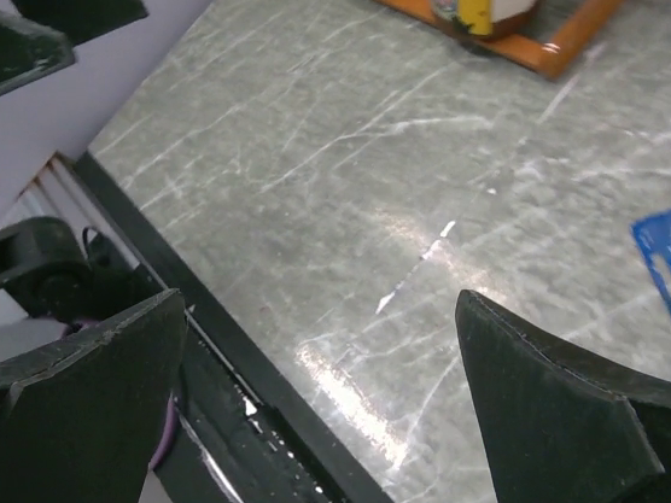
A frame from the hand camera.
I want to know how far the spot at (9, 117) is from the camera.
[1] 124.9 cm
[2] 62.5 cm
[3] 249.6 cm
2
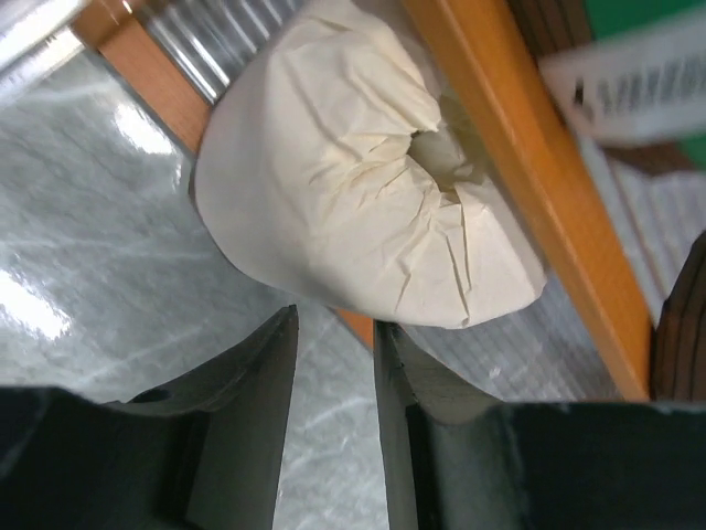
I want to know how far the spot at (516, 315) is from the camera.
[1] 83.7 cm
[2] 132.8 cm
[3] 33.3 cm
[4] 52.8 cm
3
